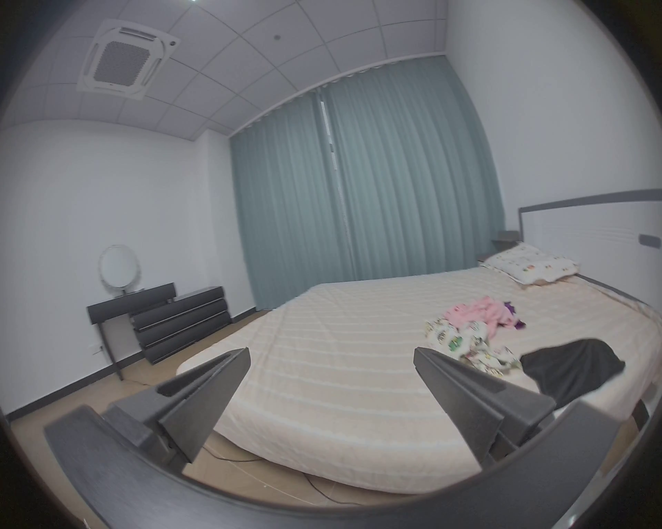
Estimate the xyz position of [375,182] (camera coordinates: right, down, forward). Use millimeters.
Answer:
(479, -857, 1729)

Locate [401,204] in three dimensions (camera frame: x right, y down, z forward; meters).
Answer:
(0.720, -0.610, 1.684)

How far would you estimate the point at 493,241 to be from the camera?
4.697 feet

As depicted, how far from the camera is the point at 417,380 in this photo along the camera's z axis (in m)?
0.402

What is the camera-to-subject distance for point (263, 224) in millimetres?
2321

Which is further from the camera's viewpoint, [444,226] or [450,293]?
[444,226]

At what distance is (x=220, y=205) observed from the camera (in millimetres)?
2221

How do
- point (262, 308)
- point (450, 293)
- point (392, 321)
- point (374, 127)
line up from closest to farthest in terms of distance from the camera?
point (392, 321), point (450, 293), point (374, 127), point (262, 308)

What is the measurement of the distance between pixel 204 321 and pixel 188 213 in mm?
1531

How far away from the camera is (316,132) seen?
1846 millimetres

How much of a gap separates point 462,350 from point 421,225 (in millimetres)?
1522

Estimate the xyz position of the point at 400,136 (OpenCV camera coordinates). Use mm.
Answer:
(732, -1337, 1545)

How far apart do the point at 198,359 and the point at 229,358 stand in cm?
83.8

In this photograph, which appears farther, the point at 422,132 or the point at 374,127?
the point at 374,127

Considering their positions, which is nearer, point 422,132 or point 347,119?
point 422,132

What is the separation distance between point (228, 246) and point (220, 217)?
42.2cm

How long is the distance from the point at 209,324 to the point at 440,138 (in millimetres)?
3359

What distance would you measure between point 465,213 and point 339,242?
1.370 metres

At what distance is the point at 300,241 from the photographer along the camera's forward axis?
215.6 centimetres

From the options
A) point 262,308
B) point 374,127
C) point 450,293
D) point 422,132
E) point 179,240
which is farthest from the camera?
point 262,308

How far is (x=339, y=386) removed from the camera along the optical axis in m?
0.445

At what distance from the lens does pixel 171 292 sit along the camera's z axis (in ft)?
5.114

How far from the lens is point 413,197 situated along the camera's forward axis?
5.335ft
